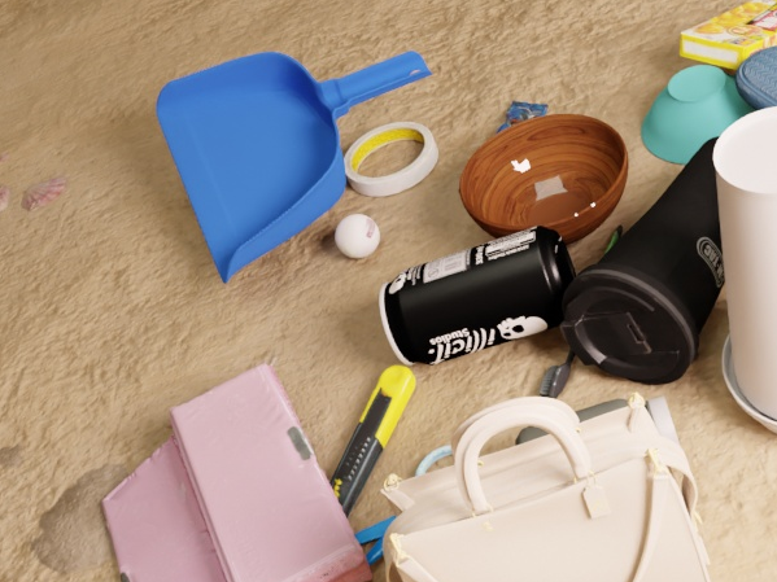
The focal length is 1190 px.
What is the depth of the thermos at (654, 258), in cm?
92.8
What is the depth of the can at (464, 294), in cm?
94.6
